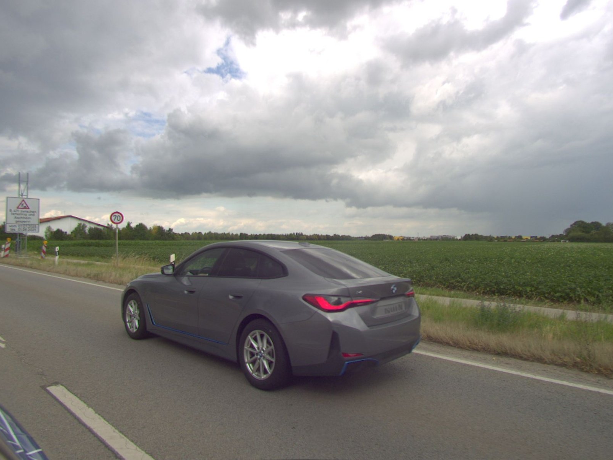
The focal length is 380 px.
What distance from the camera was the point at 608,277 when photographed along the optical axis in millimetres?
12218

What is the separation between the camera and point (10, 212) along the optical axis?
27.3m

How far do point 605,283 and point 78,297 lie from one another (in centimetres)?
1539

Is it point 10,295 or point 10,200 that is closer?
point 10,295

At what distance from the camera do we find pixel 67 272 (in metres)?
16.8

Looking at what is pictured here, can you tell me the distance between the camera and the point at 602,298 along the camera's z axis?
34.1ft

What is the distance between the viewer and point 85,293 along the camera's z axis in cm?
1097

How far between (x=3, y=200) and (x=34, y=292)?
21.4 metres

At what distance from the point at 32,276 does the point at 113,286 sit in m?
6.96

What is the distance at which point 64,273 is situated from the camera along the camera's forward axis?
16.8 meters

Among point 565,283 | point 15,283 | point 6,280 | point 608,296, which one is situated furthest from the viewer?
point 6,280

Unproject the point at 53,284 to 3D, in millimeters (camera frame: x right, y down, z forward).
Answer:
(-9084, 1882, 13701)

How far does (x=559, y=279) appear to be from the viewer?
40.4 ft

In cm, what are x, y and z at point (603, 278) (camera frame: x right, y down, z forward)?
(939, 149, 1211)

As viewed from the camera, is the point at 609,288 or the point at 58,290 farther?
the point at 58,290

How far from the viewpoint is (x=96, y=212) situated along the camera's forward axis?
17.5 meters

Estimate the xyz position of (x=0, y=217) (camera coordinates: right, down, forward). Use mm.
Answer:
(-21547, -859, 26853)

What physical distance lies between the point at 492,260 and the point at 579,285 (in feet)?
40.0

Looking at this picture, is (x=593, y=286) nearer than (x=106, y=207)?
Yes

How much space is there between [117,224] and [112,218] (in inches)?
14.1

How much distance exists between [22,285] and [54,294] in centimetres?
376

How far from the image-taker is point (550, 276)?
39.8ft

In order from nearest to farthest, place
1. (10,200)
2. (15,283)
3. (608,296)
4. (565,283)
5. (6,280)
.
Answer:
(608,296), (565,283), (15,283), (6,280), (10,200)
